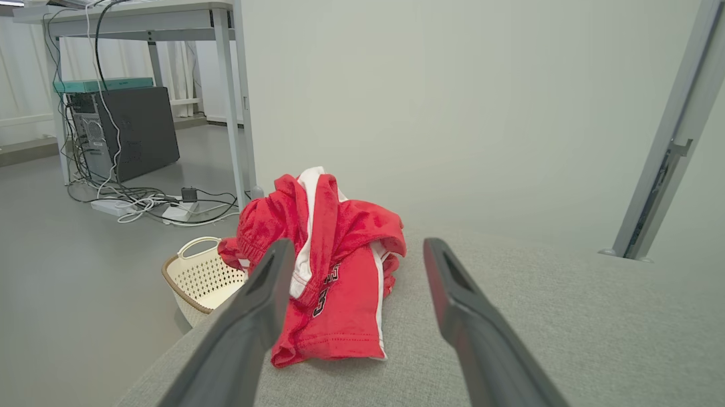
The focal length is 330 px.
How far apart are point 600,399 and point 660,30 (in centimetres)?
69.4

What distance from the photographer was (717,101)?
0.574m

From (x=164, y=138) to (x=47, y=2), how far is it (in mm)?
880

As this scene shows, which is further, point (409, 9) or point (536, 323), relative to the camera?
point (409, 9)

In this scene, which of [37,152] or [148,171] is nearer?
[148,171]

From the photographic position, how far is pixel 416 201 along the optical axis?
86.8 cm

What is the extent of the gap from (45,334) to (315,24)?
3.296 ft

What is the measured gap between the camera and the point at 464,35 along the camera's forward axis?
2.315 feet

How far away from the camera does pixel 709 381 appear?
9.18 inches

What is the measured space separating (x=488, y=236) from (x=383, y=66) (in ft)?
1.616

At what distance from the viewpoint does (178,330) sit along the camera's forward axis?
784 mm

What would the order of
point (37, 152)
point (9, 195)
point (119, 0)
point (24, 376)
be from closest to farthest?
point (24, 376)
point (119, 0)
point (9, 195)
point (37, 152)

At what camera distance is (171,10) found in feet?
3.544

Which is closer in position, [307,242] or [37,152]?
[307,242]

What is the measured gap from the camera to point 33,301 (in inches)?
34.06

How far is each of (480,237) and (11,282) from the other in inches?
52.50

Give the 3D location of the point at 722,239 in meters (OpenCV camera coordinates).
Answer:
(0.750, 0.073, 0.632)

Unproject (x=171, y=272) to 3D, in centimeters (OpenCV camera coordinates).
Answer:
(-45.7, 16.6, 77.2)

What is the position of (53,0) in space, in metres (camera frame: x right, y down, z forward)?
(-1.210, -0.800, 1.264)

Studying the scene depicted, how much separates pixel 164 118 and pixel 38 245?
43.19 inches

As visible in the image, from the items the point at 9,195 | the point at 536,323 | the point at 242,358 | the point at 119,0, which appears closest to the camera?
the point at 242,358

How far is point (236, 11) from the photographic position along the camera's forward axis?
2.818 ft

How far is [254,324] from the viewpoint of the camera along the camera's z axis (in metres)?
0.074
